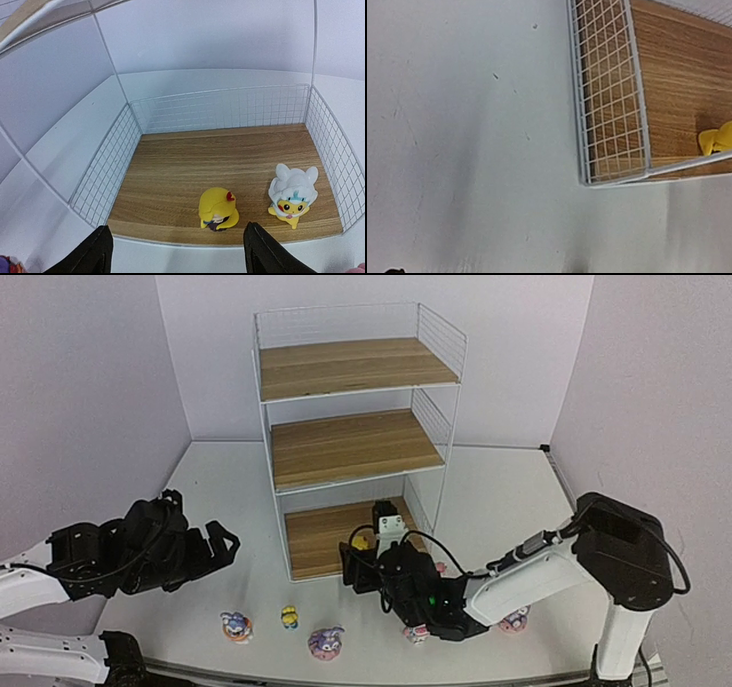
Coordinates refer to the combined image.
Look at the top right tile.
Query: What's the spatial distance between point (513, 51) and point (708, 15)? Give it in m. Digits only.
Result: 0.279
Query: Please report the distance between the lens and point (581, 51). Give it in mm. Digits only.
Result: 321
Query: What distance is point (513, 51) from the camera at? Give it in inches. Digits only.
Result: 11.8
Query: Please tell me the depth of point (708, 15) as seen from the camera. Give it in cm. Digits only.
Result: 42.6
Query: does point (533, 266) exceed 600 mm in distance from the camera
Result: nope
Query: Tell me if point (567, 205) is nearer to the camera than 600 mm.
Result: yep
